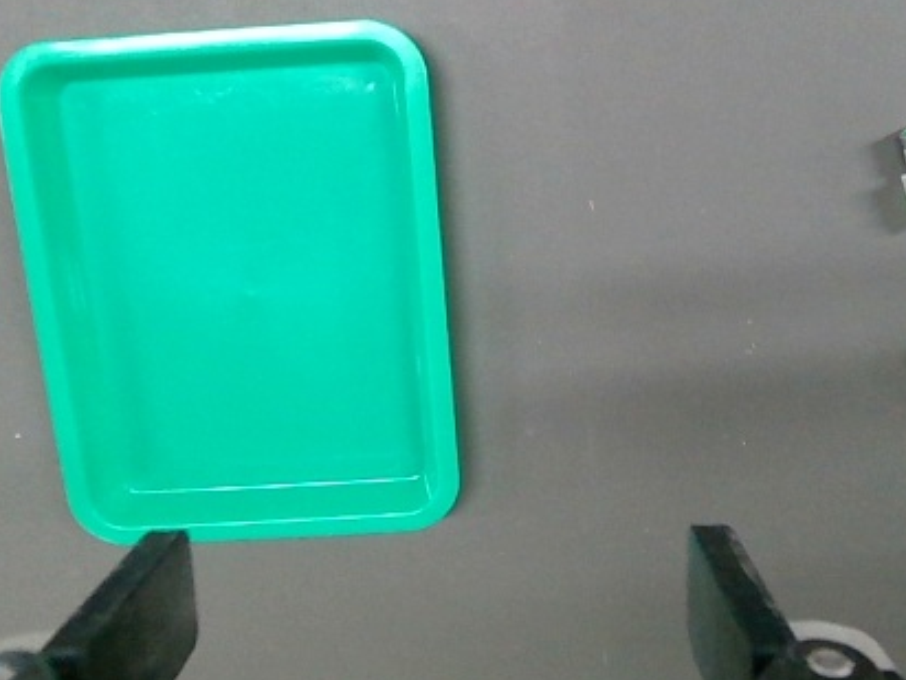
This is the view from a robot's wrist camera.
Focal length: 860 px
Are my finger tips less than 100 centimeters off from the tray at x=227, y=273?
yes
